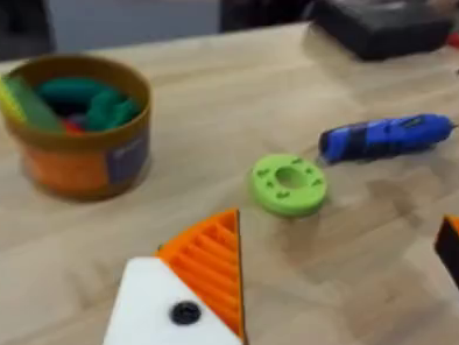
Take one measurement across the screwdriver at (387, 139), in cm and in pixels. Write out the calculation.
Actual size ≈ 5.1 cm
Opposite edges: (384, 119), (390, 156)
Size in pixels = √((390 − 384)² + (156 − 119)²) = 37 px
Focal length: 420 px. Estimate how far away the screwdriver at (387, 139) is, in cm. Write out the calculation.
Distance = focal length × actual size / size in pixels = 420 × 5.1 / 37 = 57.9 cm
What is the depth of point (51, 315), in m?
0.36
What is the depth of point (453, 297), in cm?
43.9
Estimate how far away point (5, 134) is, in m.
0.49
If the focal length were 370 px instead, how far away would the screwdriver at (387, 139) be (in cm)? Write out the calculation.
Distance = focal length × actual size / size in pixels = 370 × 5.1 / 37 = 51.0 cm
